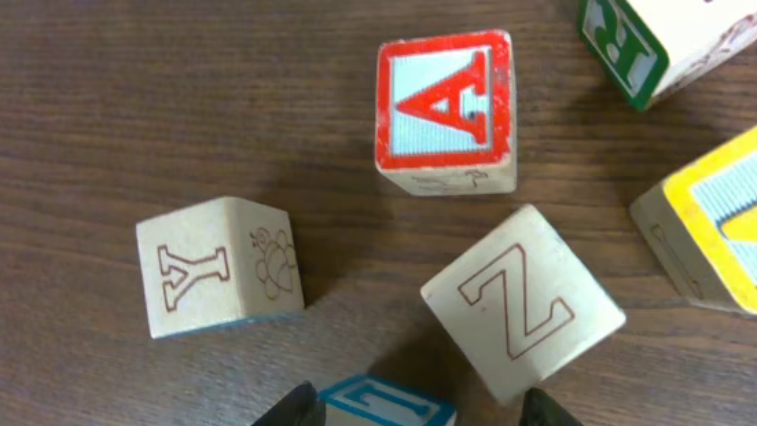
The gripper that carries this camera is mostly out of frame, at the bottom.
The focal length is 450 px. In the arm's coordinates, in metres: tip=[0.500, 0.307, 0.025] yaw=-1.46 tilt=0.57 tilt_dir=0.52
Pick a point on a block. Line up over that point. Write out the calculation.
Block: pixel (524, 308)
Spot straight below the gripper: (423, 403)
Offset right in the picture ~ 0.023 m
Offset up in the picture ~ 0.023 m
Picture right, in the arm's axes = (cos(yaw), sin(yaw)) = (cos(-1.46), sin(-1.46)) = (0.111, -0.994)
Picture up, in the arm's axes = (-sin(yaw), cos(yaw)) = (0.994, 0.111)
Move = offset right * picture right + offset up * picture up = 0.023 * (0.111, -0.994) + 0.023 * (0.994, 0.111) = (0.025, -0.020) m
New position = tip + move = (0.500, 0.307) + (0.025, -0.020) = (0.525, 0.287) m
Length of the move = sqrt(0.025**2 + (-0.020)**2) = 0.032 m
Lined up to begin with (within 0.02 m)? 0.032 >= 0.02, so no
